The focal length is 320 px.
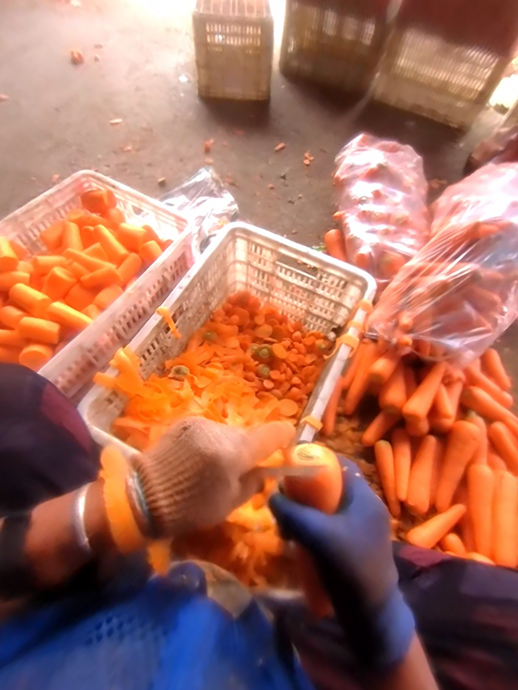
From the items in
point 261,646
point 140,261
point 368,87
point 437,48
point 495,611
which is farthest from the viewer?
point 368,87

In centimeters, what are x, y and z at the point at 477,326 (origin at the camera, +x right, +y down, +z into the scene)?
(49.2, -4.2, 72.1)

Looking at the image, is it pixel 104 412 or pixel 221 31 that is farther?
pixel 221 31

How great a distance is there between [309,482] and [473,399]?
2.265 feet

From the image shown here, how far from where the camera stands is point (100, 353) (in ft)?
2.15

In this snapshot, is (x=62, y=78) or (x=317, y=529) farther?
(x=62, y=78)

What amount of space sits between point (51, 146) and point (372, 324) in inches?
54.85

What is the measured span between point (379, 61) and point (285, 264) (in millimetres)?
1391

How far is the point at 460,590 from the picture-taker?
37.9 cm

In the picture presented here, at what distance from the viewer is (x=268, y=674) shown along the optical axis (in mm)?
237

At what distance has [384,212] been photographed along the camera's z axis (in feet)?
2.93

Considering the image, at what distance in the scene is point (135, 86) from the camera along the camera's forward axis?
1.47 metres

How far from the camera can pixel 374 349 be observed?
0.83 m

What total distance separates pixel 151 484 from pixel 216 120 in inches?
62.90

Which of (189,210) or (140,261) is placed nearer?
(140,261)

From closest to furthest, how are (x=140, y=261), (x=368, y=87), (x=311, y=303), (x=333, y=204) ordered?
(x=140, y=261)
(x=311, y=303)
(x=333, y=204)
(x=368, y=87)

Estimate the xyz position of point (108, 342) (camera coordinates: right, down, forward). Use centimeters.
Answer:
(-30.7, -0.6, 65.2)

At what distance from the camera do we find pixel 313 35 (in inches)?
60.01

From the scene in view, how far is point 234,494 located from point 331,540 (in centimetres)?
8.9

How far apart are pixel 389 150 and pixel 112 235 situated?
874 mm

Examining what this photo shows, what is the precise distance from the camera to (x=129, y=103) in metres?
1.39

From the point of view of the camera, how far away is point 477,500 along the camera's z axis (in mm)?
713

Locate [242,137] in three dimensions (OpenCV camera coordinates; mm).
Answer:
(-69, -871, 1343)
